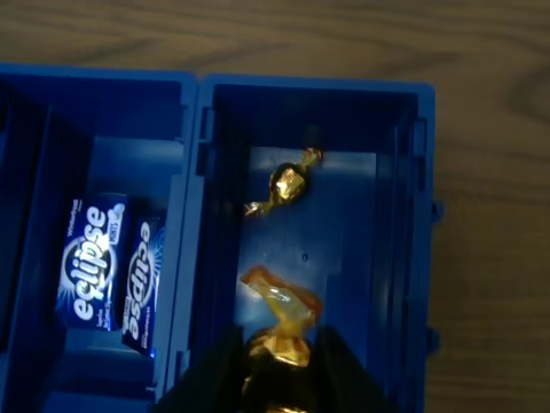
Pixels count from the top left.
Q1. If you cut the photo vertically between the gold-wrapped candy at [290, 177] and the blue mint pack at [96, 236], would the blue mint pack at [96, 236] be on the right-hand piece?
A1. No

Q2. To grab the blue mint pack at [96, 236] from the side while staying clear of the gold-wrapped candy at [290, 177], approach from its left or right side, camera's view?
A2. Left

